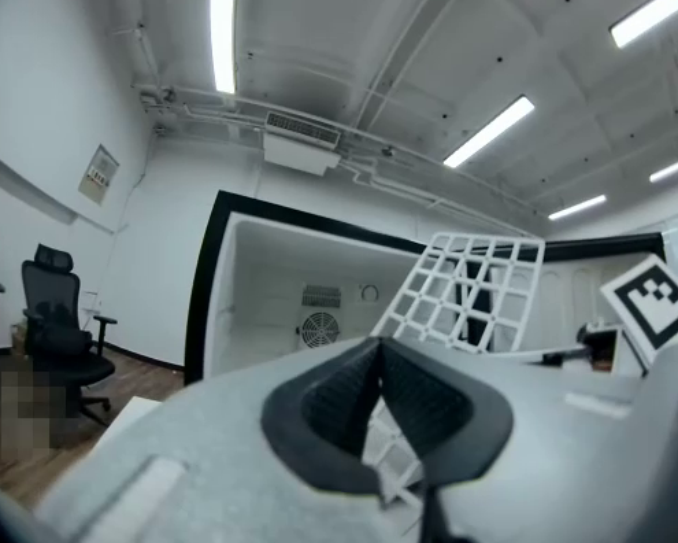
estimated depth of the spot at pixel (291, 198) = 9.3 feet
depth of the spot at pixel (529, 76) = 3.6 feet
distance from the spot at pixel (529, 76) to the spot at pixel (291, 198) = 11.6 feet
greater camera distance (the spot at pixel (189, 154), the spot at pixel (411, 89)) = the spot at pixel (189, 154)
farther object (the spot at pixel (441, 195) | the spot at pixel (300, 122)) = the spot at pixel (441, 195)
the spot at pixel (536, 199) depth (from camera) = 11.0 feet
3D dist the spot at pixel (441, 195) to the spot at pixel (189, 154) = 13.5 feet
